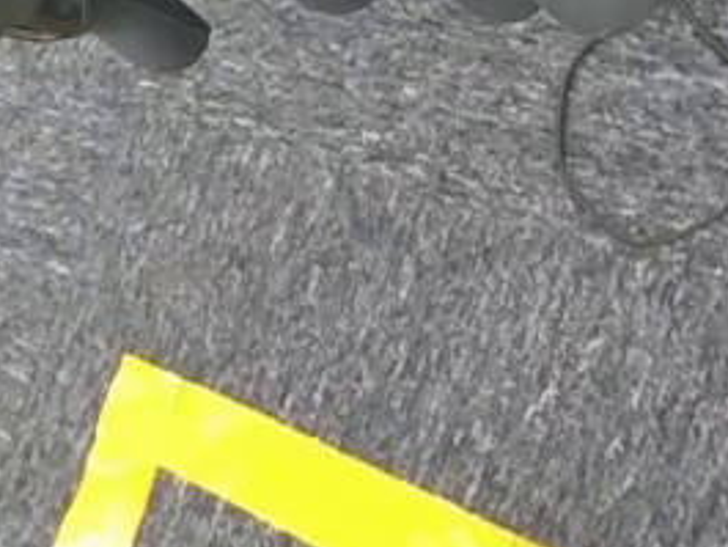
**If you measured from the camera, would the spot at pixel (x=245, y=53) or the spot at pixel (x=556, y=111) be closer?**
spot at pixel (x=556, y=111)

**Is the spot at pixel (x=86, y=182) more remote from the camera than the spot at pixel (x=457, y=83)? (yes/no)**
Yes

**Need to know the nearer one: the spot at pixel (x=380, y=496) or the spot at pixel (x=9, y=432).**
spot at pixel (x=380, y=496)

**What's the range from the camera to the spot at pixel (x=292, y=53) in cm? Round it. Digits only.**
74

